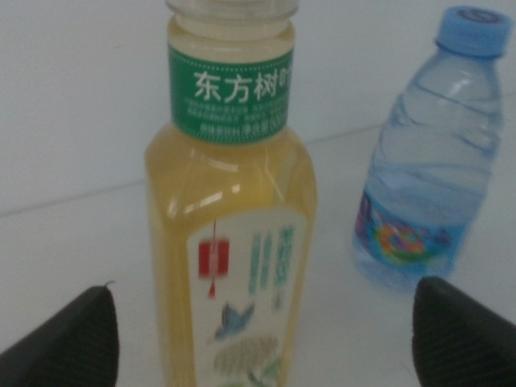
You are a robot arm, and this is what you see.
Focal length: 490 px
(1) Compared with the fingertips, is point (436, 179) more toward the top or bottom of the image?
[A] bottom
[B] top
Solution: B
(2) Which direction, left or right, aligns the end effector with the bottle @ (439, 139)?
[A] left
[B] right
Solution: B
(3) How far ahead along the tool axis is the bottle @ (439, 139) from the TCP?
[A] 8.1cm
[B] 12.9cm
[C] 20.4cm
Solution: B
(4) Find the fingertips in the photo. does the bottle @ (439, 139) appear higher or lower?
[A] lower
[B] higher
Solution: B
